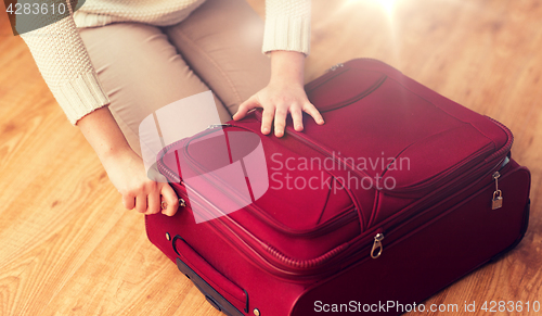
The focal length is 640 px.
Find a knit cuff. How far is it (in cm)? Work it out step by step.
Position in the image: (81, 97)
Opposite edges: (61, 106), (101, 86)
Apparent span = √((101 − 61)² + (106 − 86)²) = 45 px
True span ≈ 7.2 cm
Distance from the camera = focal length × true span / apparent span = 640 × 7.2 / 45 = 102.4 cm
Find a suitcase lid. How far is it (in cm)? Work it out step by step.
Position in the image: (334, 167)
Opposite edges: (181, 210), (506, 128)
Apparent span = √((506 − 181)² + (210 − 128)²) = 335 px
True span ≈ 50.2 cm
Distance from the camera = focal length × true span / apparent span = 640 × 50.2 / 335 = 95.9 cm
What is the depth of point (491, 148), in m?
0.973
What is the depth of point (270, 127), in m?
1.016
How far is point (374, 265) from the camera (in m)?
0.941
